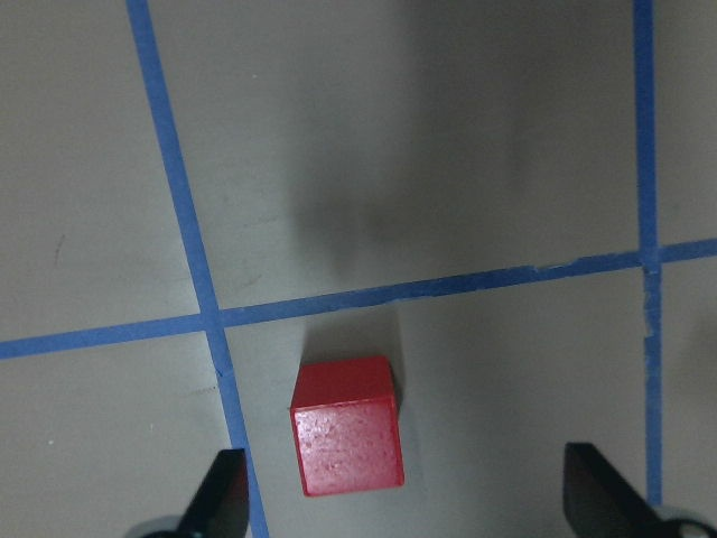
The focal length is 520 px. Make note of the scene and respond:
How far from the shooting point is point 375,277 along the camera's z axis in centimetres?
25.8

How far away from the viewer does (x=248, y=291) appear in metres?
0.258

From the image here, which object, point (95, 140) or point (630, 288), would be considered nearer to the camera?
point (95, 140)

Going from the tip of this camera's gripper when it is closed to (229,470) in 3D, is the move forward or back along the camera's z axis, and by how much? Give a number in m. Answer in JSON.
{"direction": "back", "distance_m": 0.029}

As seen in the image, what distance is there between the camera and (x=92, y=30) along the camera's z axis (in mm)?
226

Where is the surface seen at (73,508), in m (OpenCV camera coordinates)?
(-0.161, 0.133, 0.286)

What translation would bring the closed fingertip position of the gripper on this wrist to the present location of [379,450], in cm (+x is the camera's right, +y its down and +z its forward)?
(-0.5, 2.1, 6.7)

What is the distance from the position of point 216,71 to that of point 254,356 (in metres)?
0.139

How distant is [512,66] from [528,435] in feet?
0.623

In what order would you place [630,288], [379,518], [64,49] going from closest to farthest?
[64,49] → [630,288] → [379,518]

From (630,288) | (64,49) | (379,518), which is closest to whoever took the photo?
(64,49)

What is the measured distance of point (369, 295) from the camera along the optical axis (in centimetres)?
26.0

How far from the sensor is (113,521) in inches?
11.36

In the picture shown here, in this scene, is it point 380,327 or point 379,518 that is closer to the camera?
point 380,327

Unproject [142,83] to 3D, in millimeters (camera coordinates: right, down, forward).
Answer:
(-99, -83, 232)

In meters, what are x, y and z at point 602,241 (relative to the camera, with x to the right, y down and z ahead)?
(0.118, -0.013, 0.257)

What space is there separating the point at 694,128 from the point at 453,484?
0.220 metres

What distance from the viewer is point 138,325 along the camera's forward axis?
0.855 ft

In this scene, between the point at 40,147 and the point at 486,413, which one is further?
the point at 486,413

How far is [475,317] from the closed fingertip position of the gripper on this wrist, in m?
0.118

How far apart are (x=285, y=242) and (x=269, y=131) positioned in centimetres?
5.2

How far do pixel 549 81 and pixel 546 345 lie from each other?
0.130m

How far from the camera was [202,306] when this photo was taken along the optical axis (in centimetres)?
25.9

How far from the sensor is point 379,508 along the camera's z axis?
0.957 feet

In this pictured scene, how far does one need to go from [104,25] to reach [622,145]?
0.241 m

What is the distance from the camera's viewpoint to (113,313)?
258mm

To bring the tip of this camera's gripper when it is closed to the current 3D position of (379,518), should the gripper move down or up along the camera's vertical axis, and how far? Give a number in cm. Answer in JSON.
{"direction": "down", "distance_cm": 8.3}
